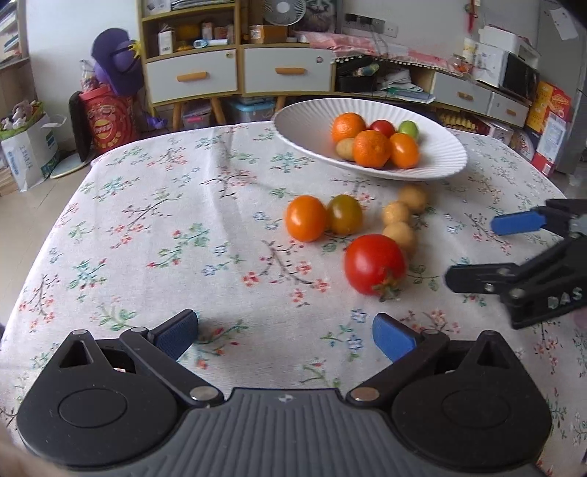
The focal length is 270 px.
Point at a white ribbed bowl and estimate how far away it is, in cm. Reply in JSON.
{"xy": [437, 161], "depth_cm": 23.3}
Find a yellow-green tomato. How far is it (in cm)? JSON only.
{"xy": [344, 215], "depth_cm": 18.7}
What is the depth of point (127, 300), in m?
0.16
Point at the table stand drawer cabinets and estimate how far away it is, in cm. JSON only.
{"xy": [239, 70], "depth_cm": 88.5}
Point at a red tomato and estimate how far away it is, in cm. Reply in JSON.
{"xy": [374, 264], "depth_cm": 14.4}
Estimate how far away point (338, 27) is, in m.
0.98
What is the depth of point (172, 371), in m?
0.07
